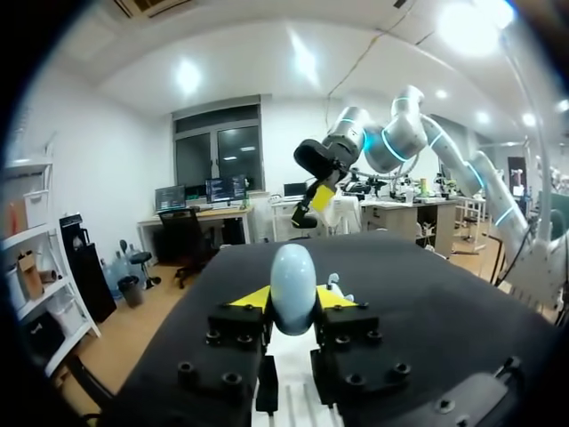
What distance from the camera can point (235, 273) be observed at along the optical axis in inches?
18.09

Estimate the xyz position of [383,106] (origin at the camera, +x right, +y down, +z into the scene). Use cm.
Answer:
(151.6, -185.2, 245.2)

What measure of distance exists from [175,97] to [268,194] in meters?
2.12

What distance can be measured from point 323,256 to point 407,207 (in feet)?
4.17

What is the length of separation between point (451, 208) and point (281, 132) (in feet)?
8.14

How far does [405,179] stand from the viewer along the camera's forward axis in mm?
2146

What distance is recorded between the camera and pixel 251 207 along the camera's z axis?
7.636 feet

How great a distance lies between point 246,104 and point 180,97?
3.586ft

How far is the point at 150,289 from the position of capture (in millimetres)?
1513

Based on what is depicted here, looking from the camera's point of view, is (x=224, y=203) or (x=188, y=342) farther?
(x=224, y=203)

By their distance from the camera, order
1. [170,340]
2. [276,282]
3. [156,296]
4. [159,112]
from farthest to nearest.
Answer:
[159,112] → [156,296] → [170,340] → [276,282]

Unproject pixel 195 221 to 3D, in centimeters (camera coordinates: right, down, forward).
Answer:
(-91.8, 3.5, 159.2)

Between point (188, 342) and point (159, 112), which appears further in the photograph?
point (159, 112)

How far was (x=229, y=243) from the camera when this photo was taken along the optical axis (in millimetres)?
2158

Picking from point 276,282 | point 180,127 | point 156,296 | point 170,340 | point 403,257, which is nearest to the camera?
point 276,282

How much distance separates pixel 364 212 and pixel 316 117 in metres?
1.73

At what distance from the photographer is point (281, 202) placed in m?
2.27

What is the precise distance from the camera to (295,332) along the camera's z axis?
9.4 cm

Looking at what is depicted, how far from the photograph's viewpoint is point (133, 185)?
6.071 feet

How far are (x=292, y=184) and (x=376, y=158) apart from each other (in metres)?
2.17

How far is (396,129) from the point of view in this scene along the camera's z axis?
1.132 ft

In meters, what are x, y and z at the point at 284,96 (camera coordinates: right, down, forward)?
(-0.125, -1.929, 2.542)

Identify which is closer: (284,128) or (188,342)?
(188,342)
